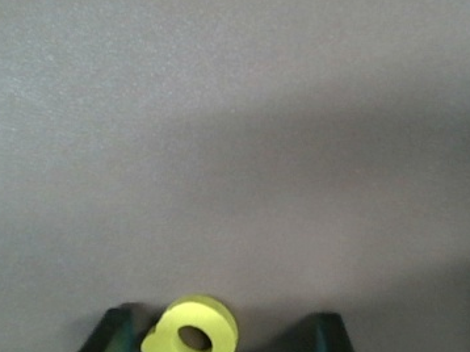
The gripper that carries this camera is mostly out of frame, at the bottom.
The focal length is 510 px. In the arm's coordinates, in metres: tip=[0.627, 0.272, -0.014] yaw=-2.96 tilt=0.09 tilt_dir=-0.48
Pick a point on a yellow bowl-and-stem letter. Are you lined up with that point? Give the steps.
Yellow bowl-and-stem letter: at (191, 340)
Spot straight below the gripper: (225, 336)
Offset right in the picture ~ -0.010 m
Offset up in the picture ~ 0.003 m
Picture right, in the arm's axes = (cos(yaw), sin(yaw)) = (cos(-2.96), sin(-2.96)) = (-0.984, -0.181)
Picture up, in the arm's axes = (-sin(yaw), cos(yaw)) = (0.181, -0.984)
Move = offset right * picture right + offset up * picture up = -0.010 * (-0.984, -0.181) + 0.003 * (0.181, -0.984) = (0.010, -0.001) m
Target = tip + move = (0.627, 0.272) + (0.010, -0.001) = (0.637, 0.271) m
Distance to move = sqrt(0.010**2 + (-0.001)**2) = 0.010 m
Lined up (within 0.02 m)? 0.010 < 0.02, so yes
